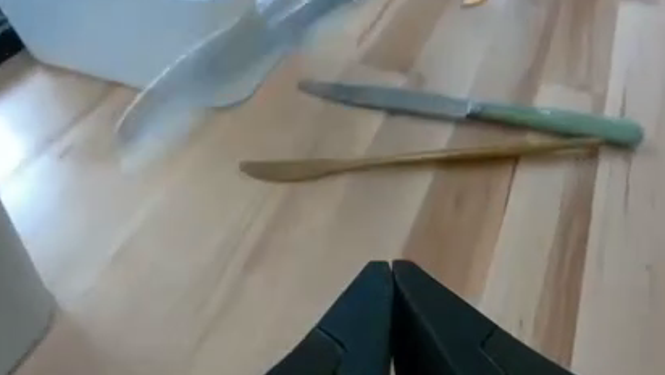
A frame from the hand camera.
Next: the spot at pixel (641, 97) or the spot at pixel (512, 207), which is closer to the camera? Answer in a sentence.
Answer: Comparing the spot at pixel (641, 97) with the spot at pixel (512, 207), the nearer to the camera is the spot at pixel (512, 207).
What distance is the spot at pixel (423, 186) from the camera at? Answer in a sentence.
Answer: The spot at pixel (423, 186) lies at roughly 287 mm from the camera.
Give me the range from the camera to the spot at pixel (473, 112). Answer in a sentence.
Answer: The spot at pixel (473, 112) is at a depth of 327 mm.
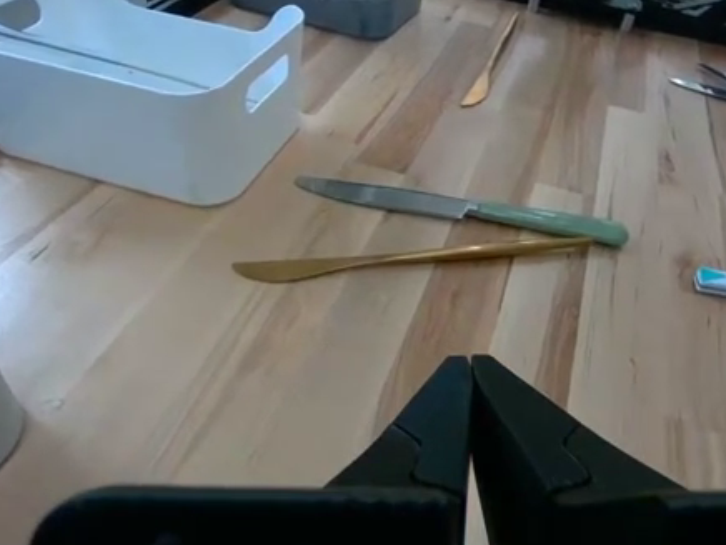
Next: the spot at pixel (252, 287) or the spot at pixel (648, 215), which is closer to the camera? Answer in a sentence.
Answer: Comparing the spot at pixel (252, 287) with the spot at pixel (648, 215), the nearer to the camera is the spot at pixel (252, 287).
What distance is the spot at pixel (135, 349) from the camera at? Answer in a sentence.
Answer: The spot at pixel (135, 349) lies at roughly 270 mm from the camera.
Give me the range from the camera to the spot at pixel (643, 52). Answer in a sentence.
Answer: The spot at pixel (643, 52) is at a depth of 523 mm.
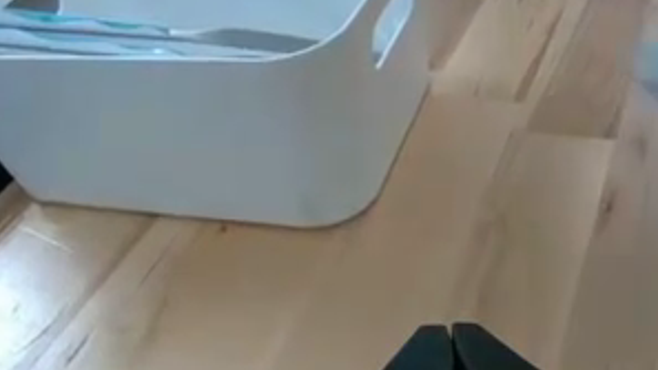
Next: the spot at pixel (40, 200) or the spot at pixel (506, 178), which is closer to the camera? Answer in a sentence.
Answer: Comparing the spot at pixel (40, 200) with the spot at pixel (506, 178), the nearer to the camera is the spot at pixel (506, 178).
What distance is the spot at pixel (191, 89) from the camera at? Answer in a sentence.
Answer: The spot at pixel (191, 89) lies at roughly 254 mm from the camera.
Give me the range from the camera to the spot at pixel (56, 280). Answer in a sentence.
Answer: The spot at pixel (56, 280) is at a depth of 301 mm.
